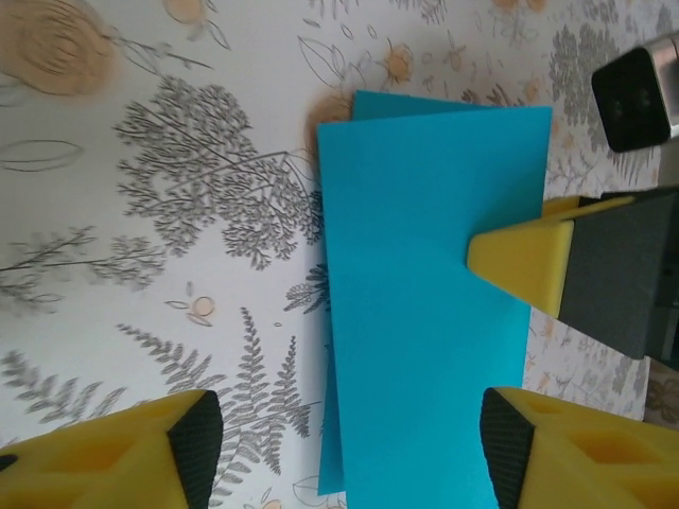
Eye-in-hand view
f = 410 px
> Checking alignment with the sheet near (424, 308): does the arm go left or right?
right
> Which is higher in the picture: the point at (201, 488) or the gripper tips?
the gripper tips
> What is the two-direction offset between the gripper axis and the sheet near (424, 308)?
right 3.2 cm and down 2.4 cm
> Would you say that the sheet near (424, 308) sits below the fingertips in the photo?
no
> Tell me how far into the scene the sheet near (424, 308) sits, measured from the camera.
17.3 cm
